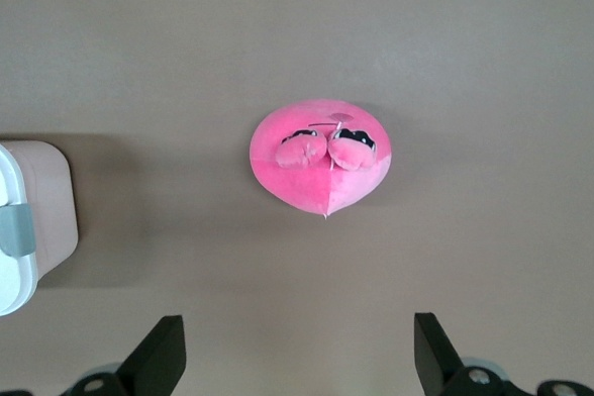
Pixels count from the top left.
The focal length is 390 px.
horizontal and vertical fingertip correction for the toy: right by 0.3 inches and up by 2.3 inches
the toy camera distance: 16.3 inches
